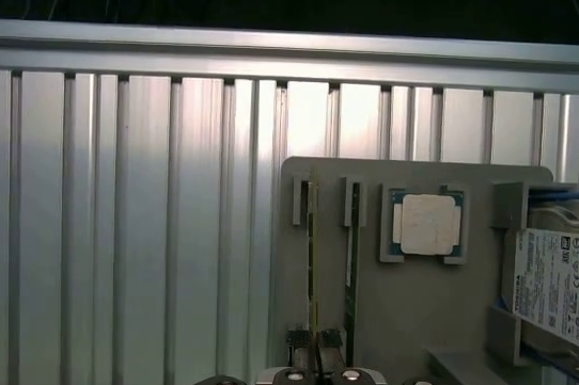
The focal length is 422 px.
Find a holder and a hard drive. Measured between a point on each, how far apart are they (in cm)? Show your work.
Holder: pixel (410, 306), depth ≈ 31.6 cm
Hard drive: pixel (554, 286), depth ≈ 25.0 cm
Offset across the image ≈ 7.3 cm
Depth offset = 31.6 - 25.0 = 6.6 cm
Distance = √(offset across the image² + depth offset²) = √(7.3² + 6.6²) = 9.8 cm
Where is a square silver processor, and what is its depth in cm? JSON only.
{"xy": [428, 221], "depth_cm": 30.2}
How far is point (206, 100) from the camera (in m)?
0.317
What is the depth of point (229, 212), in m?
0.320
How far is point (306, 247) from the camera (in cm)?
31.1
